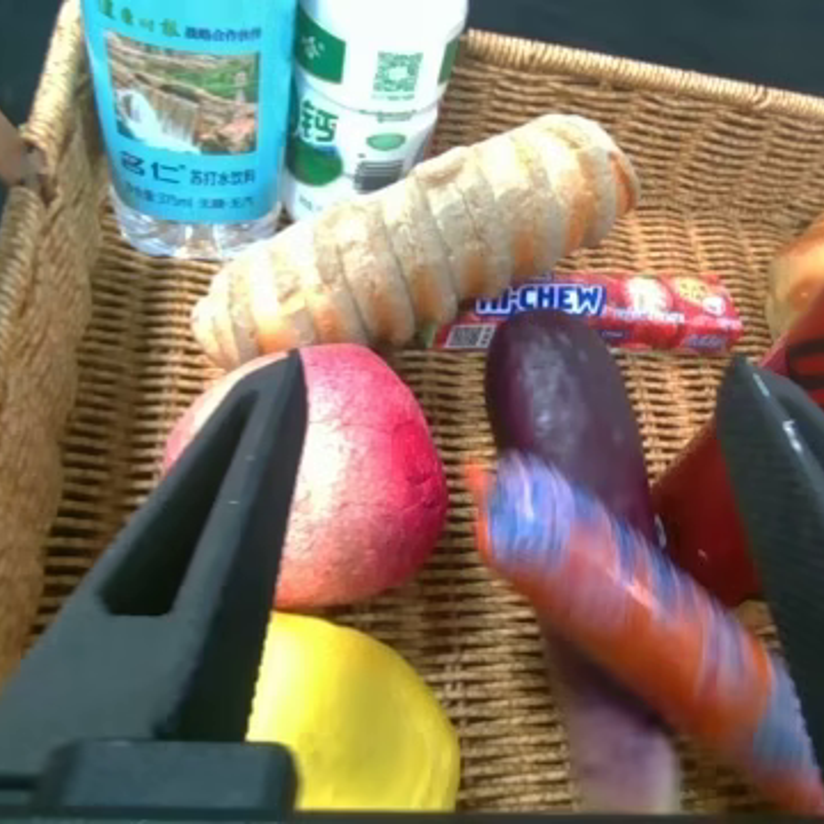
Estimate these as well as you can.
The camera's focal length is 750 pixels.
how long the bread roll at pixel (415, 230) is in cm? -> 14.0
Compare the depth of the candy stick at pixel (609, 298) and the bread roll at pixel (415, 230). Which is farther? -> candy stick
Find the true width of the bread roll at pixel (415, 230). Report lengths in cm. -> 4.2
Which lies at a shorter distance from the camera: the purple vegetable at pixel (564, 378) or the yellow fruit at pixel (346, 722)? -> yellow fruit
